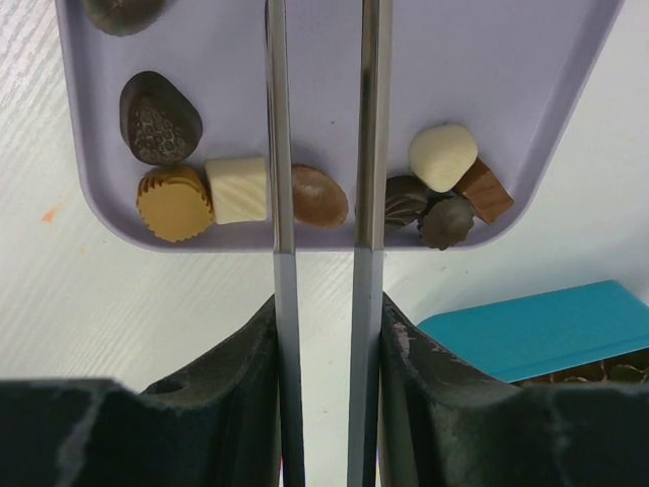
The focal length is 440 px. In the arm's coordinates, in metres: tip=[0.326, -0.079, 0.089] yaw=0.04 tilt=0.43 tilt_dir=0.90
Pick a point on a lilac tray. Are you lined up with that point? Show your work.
Lilac tray: pixel (494, 58)
Spot straight below the gripper: (292, 218)
Error right in the picture ~ 0.100 m
Error up in the picture ~ 0.060 m
Picture right, in the arm's axes = (cos(yaw), sin(yaw)) = (cos(0.04), sin(0.04)) = (0.999, 0.040)
Picture up, in the arm's axes = (-sin(yaw), cos(yaw)) = (-0.040, 0.999)
Move = error right * picture right + error up * picture up = 0.100 * (0.999, 0.040) + 0.060 * (-0.040, 0.999) = (0.098, 0.064) m
Target = tip + move = (0.326, -0.079) + (0.098, 0.064) = (0.424, -0.015) m
Distance to move = sqrt(0.098**2 + 0.064**2) = 0.117 m
Lined up (within 0.02 m)? 0.117 >= 0.02, so no
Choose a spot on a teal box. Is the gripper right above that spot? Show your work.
Teal box: pixel (526, 337)
Spot straight below the gripper: (292, 218)
Error right in the picture ~ 0.145 m
Error up in the picture ~ -0.105 m
Picture right, in the arm's axes = (cos(yaw), sin(yaw)) = (cos(0.04), sin(0.04)) = (0.999, 0.040)
Picture up, in the arm's axes = (-sin(yaw), cos(yaw)) = (-0.040, 0.999)
Move = error right * picture right + error up * picture up = 0.145 * (0.999, 0.040) + (-0.105) * (-0.040, 0.999) = (0.149, -0.099) m
Target = tip + move = (0.326, -0.079) + (0.149, -0.099) = (0.475, -0.178) m
Distance to move = sqrt(0.149**2 + (-0.099)**2) = 0.179 m
Lined up (within 0.02 m)? 0.179 >= 0.02, so no
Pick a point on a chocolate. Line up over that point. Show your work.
Chocolate: pixel (159, 117)
Spot straight below the gripper: (292, 218)
Error right in the picture ~ -0.047 m
Error up in the picture ~ 0.050 m
Picture right, in the arm's axes = (cos(yaw), sin(yaw)) = (cos(0.04), sin(0.04)) = (0.999, 0.040)
Picture up, in the arm's axes = (-sin(yaw), cos(yaw)) = (-0.040, 0.999)
Move = error right * picture right + error up * picture up = -0.047 * (0.999, 0.040) + 0.050 * (-0.040, 0.999) = (-0.049, 0.048) m
Target = tip + move = (0.326, -0.079) + (-0.049, 0.048) = (0.277, -0.031) m
Distance to move = sqrt((-0.049)**2 + 0.048**2) = 0.069 m
Lined up to begin with (within 0.02 m)? 0.069 >= 0.02, so no
